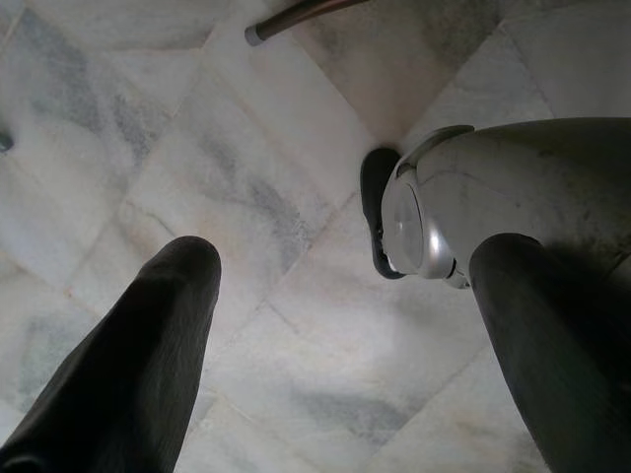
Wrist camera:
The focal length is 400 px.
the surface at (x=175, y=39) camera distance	0.576 metres
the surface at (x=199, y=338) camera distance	0.085 metres
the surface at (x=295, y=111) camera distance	0.587 metres
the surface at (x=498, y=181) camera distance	0.151 metres
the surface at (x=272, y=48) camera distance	0.571 metres
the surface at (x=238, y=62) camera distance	0.577 metres
